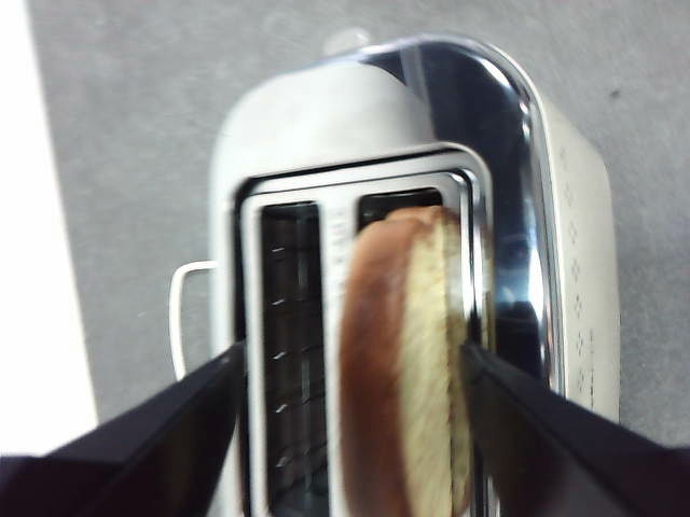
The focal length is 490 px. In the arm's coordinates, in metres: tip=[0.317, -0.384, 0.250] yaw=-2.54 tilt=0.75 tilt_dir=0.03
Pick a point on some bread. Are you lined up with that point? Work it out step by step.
Bread: at (404, 365)
Where the gripper would land, going straight down: (398, 347)
Offset right in the picture ~ 0.000 m
Offset up in the picture ~ -0.006 m
Picture right, in the arm's axes = (cos(yaw), sin(yaw)) = (cos(-2.54), sin(-2.54)) = (-0.824, -0.566)
Picture up, in the arm's axes = (-sin(yaw), cos(yaw)) = (0.566, -0.824)
Move = offset right * picture right + offset up * picture up = 0.000 * (-0.824, -0.566) + (-0.006) * (0.566, -0.824) = (-0.003, 0.005) m
New position = tip + move = (0.317, -0.384) + (-0.003, 0.005) = (0.314, -0.379) m
Length of the move = sqrt((-0.003)**2 + 0.005**2) = 0.006 m
Lined up (within 0.02 m)? 0.006 < 0.02, so yes
